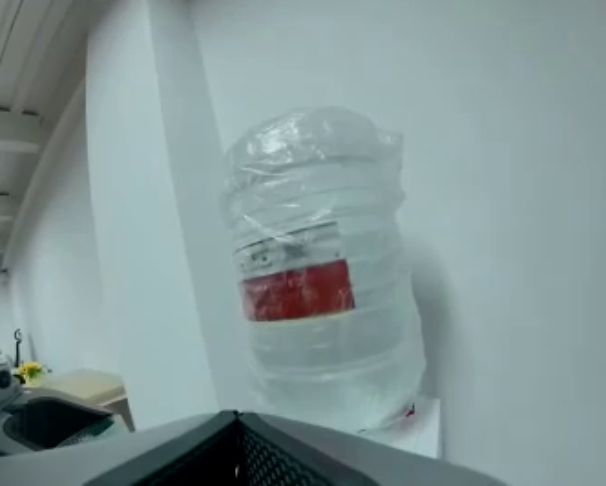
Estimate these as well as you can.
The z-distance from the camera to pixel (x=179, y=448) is 6.4 cm.
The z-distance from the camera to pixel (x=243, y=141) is 36.6 cm.
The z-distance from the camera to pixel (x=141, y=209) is 74.0 cm.
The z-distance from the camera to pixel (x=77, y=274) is 150.3 cm.
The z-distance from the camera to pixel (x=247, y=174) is 34.6 cm.
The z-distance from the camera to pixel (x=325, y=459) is 6.6 cm.
